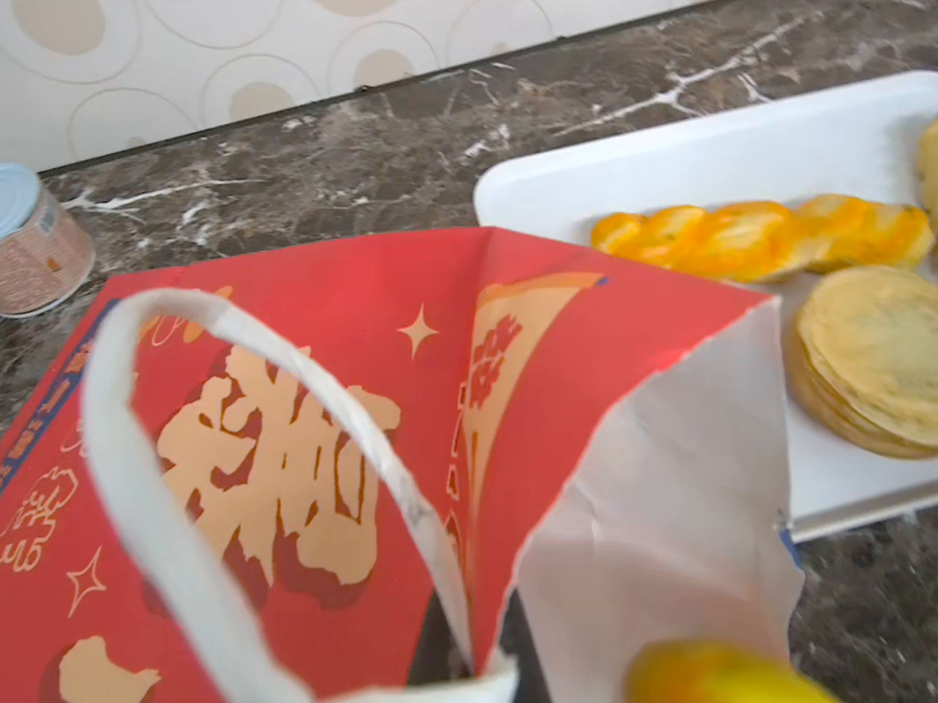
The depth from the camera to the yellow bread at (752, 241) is 14 in.
